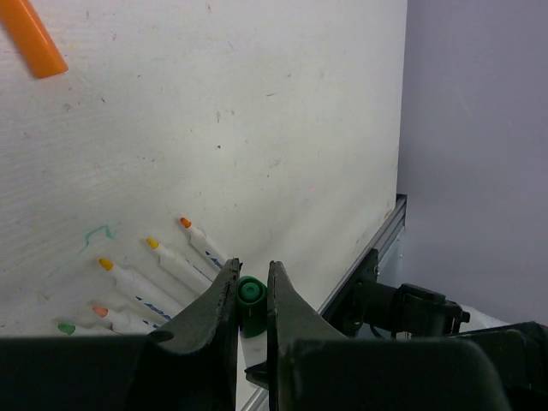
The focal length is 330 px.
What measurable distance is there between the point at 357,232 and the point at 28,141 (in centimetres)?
43.9

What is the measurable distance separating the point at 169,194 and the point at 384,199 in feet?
1.568

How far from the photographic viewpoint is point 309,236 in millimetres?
373

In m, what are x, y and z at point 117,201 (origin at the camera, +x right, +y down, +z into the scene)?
(-0.086, -0.003, 0.176)

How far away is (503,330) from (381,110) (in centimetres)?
43.0

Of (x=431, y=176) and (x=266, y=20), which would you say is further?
(x=431, y=176)

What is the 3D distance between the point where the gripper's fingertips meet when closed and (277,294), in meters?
0.047

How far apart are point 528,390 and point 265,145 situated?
0.726ft

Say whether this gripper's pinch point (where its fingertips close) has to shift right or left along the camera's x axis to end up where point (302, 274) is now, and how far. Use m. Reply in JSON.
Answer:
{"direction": "right", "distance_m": 0.034}

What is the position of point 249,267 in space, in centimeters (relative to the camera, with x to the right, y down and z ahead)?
(-2.6, 5.1, 28.7)

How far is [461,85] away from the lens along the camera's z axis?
0.575 metres

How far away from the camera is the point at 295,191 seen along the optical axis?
33.2 cm

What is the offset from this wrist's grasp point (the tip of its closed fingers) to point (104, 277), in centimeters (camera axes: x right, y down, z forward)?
(-8.5, 1.3, 2.8)

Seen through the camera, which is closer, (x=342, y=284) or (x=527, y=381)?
(x=527, y=381)

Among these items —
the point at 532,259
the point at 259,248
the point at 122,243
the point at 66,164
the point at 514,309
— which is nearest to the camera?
the point at 66,164

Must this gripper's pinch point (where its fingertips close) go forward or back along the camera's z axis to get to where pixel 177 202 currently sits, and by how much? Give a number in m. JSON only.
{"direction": "forward", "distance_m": 0.062}

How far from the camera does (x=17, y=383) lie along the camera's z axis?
3.0 centimetres

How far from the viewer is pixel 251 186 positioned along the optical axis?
0.270m

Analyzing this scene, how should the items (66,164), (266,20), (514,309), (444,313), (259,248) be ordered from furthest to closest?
1. (514,309)
2. (444,313)
3. (259,248)
4. (266,20)
5. (66,164)

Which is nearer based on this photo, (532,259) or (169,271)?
(169,271)

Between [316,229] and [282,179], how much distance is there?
10.3cm

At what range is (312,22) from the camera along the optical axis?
306mm

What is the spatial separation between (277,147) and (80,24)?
0.565 ft

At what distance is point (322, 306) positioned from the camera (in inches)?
17.28

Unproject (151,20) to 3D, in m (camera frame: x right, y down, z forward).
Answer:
(-0.067, -0.099, 0.175)

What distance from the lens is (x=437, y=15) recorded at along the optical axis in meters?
0.553

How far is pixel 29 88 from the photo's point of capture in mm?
135
